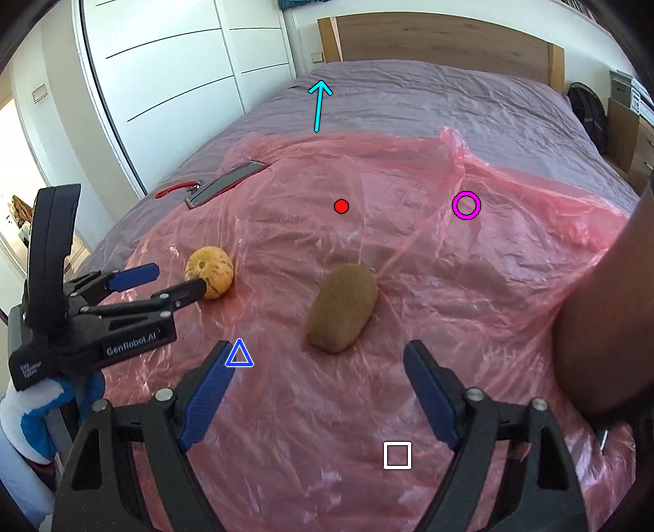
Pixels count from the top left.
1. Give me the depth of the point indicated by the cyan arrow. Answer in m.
0.931
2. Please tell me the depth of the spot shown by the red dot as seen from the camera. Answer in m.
0.258
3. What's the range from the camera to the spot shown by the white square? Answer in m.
0.117
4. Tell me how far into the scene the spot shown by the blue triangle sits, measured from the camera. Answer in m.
0.184
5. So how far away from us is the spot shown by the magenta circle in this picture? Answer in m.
0.228
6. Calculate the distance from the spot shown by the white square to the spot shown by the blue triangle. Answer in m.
0.137
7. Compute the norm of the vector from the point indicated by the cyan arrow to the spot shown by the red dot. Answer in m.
1.071
